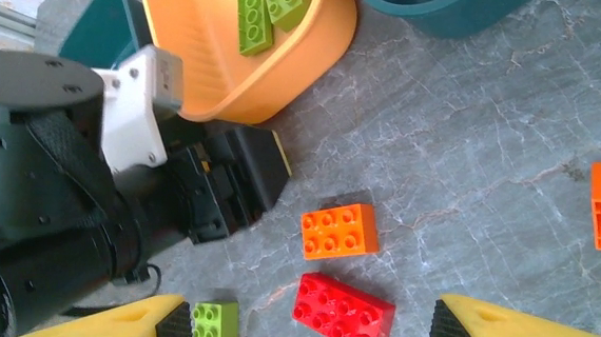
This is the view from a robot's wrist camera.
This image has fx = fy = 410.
Would the red brick at (344, 313) be to the right of the fingers in this picture? Yes or no?
yes
i'm wondering: would 50 mm forward leave the fingertips short of the red brick at (344, 313)? Yes or no?
yes
